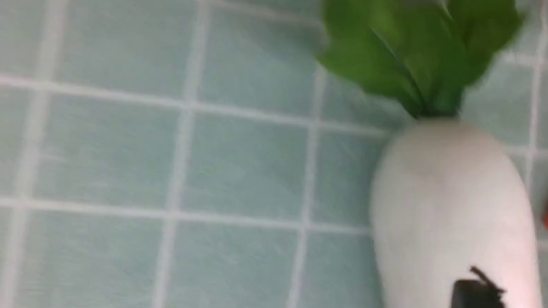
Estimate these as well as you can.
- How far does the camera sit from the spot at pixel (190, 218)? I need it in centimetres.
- About 23.2 cm.
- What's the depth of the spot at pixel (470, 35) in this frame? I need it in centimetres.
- About 23.6 cm.
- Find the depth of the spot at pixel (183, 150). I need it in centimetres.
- About 23.3 cm.
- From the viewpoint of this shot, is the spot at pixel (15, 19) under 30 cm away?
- Yep.
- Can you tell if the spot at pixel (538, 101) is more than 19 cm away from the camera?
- Yep.
